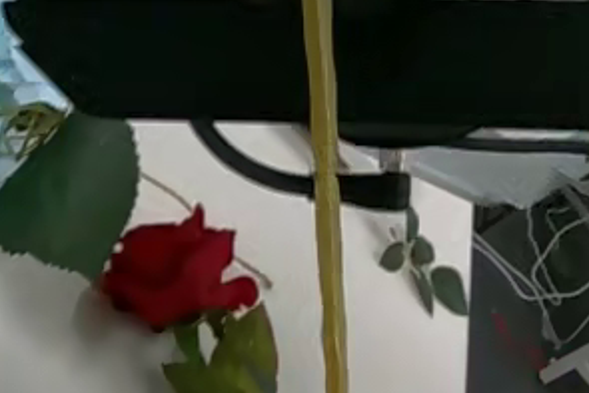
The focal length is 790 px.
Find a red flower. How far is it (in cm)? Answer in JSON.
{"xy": [154, 276], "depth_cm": 43.5}
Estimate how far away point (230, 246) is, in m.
0.462
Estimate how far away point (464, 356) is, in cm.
77.9
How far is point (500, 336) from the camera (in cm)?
286.7
